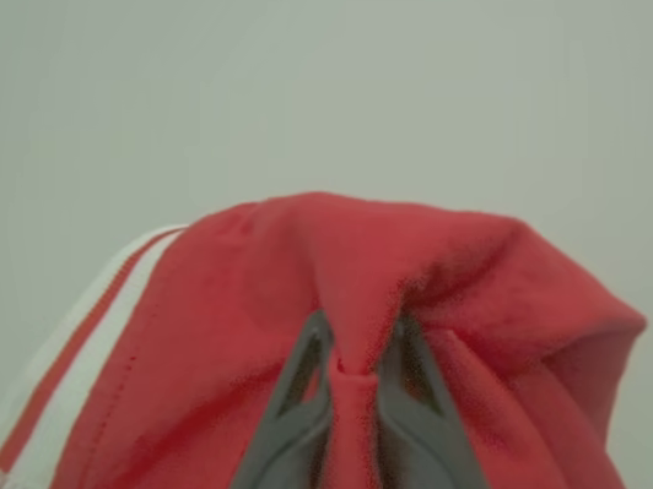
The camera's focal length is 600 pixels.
Please tell me the depth of the spot at <459, 17> as seen from the camera. Use cm. A rough figure will do. Answer in JSON. Answer: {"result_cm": 44}
How far is the spot at <642, 97> from me, looking through this camera? Use cm. A rough figure will do. Answer in JSON. Answer: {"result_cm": 45}
I want to know how far the spot at <32, 335> is from the camera. Use cm. A rough figure will do. Answer in JSON. Answer: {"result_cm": 40}
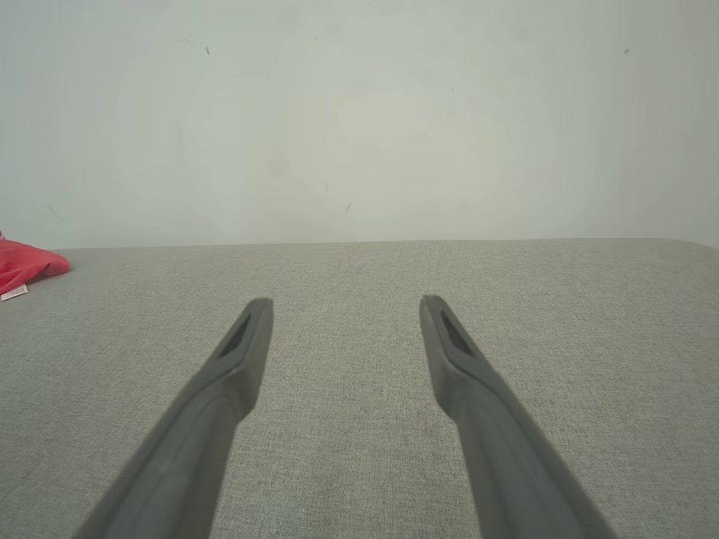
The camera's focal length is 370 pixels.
Please tell me the depth of the spot at <284, 333> as seen from the camera. Use cm. A rough figure will do. Answer in JSON. Answer: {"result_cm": 29}
How far is the spot at <35, 412> from me, looking through this camera? Use cm. A rough figure will do. Answer in JSON. Answer: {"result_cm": 24}
I want to know how far the spot at <681, 344> is from the camera. Use cm. A rough figure will do. Answer in JSON. Answer: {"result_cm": 25}
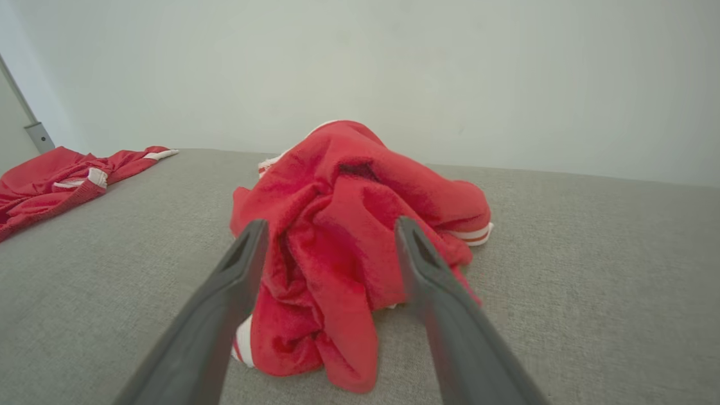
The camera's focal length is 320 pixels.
Please tell me the depth of the garment at <343, 234> as seen from the camera. Use cm. A rough figure will do. Answer in JSON. Answer: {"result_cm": 16}
How far is the spot at <433, 194> from me, looking through this camera? Use cm. A rough figure will do. Answer in JSON. Answer: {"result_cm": 18}
I want to know how far the spot at <315, 4> is from the camera. Use cm. A rough figure will do. Answer in JSON. Answer: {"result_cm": 51}
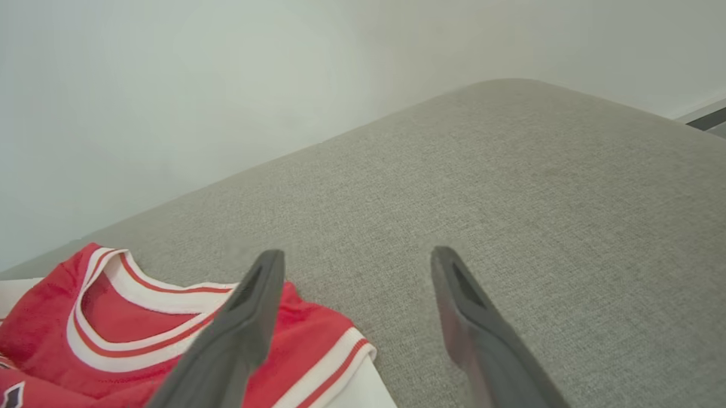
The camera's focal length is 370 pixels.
Please tell me the depth of the spot at <449, 387> as seen from the camera. Use cm. A rough figure will do. Answer in JSON. Answer: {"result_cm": 14}
How far is the spot at <248, 115> from me, looking through this camera? Use cm. A rough figure will do. Answer in JSON. Answer: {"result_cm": 55}
I want to know how far the pale wall at <189, 41> is from the camera. Use cm. A rough figure will do. Answer in JSON. Answer: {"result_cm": 50}
